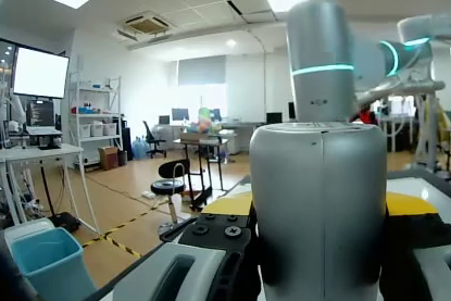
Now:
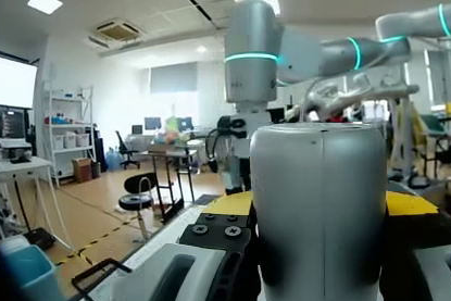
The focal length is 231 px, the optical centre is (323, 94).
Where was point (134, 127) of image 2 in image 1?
[161, 118]
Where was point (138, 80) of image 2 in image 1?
[166, 72]
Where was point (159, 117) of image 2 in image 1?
[186, 109]
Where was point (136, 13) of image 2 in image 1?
[165, 7]
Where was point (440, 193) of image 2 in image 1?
out of view
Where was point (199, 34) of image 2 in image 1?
[229, 28]
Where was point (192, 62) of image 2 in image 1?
[221, 55]
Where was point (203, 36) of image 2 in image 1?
[233, 30]
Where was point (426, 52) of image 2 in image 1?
out of view
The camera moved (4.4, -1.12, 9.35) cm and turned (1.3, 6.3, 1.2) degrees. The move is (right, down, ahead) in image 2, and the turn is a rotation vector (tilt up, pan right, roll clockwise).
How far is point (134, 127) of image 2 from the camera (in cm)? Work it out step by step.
In image 1: (161, 118)
Lens distortion: too large to triangulate
Depth ≈ 403.2 cm
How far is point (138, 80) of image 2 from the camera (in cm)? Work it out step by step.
In image 1: (166, 72)
Lens distortion: too large to triangulate
Depth ≈ 434.0 cm
